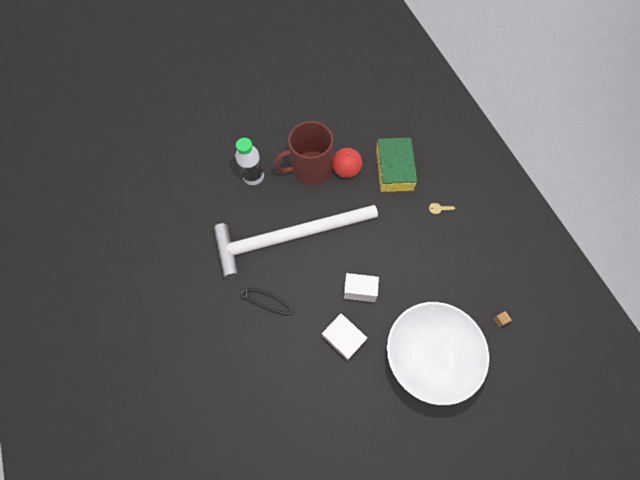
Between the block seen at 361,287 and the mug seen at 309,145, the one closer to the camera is the block.
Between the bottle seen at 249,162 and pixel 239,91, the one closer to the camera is the bottle seen at 249,162.
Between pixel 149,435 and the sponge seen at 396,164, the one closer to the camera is pixel 149,435.
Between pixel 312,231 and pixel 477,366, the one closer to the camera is pixel 477,366.
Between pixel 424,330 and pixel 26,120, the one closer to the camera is pixel 424,330.
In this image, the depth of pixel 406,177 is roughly 88.7 centimeters.
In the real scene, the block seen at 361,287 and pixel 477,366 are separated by 24.0 centimeters, point to point.
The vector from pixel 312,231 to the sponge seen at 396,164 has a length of 22.8 centimeters.
